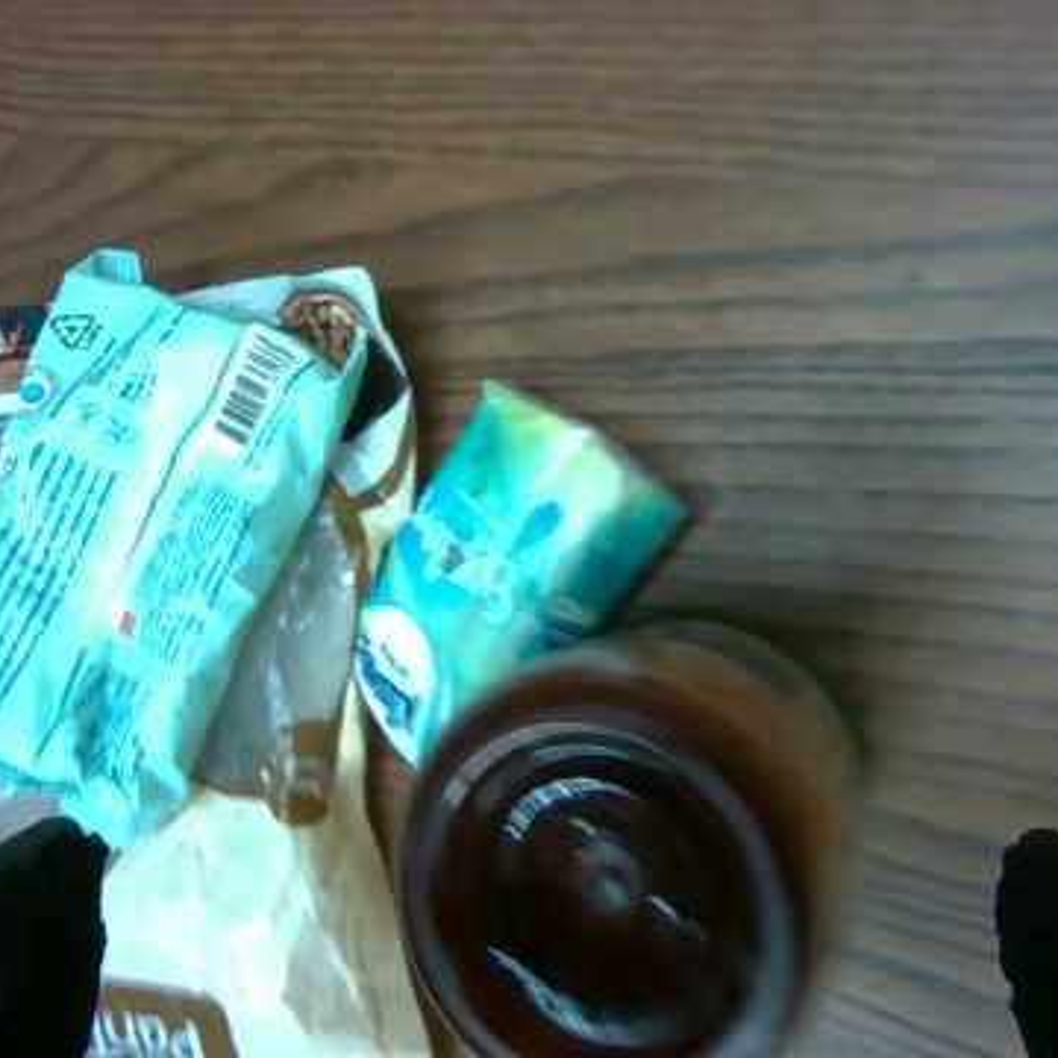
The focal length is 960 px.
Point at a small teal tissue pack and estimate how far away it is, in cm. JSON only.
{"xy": [509, 559], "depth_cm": 18.5}
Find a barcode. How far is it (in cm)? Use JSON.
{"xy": [257, 389], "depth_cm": 20.5}
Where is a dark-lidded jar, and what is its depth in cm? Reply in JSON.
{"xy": [598, 853], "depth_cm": 13.0}
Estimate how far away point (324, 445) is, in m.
0.209
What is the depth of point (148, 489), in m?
0.204
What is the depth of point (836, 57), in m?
0.202
